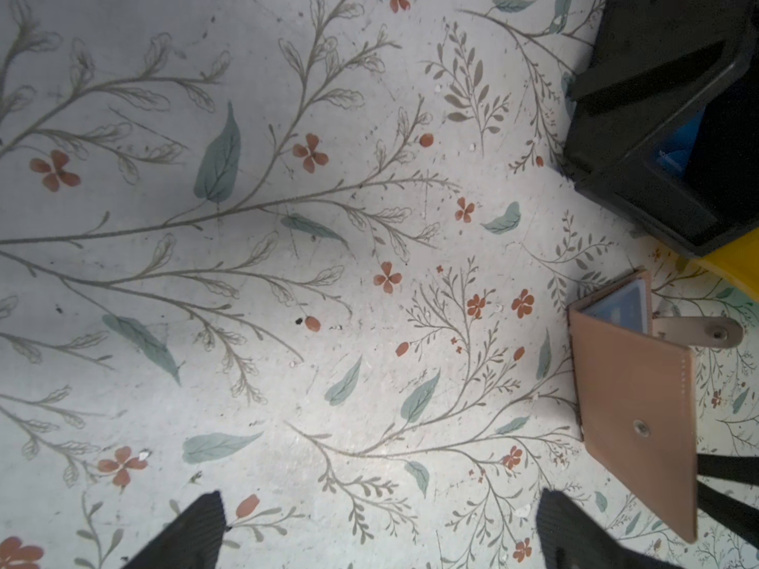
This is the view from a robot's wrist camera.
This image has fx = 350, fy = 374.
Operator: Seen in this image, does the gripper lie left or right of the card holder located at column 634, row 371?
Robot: left
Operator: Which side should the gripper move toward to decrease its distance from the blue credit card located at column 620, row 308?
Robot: right
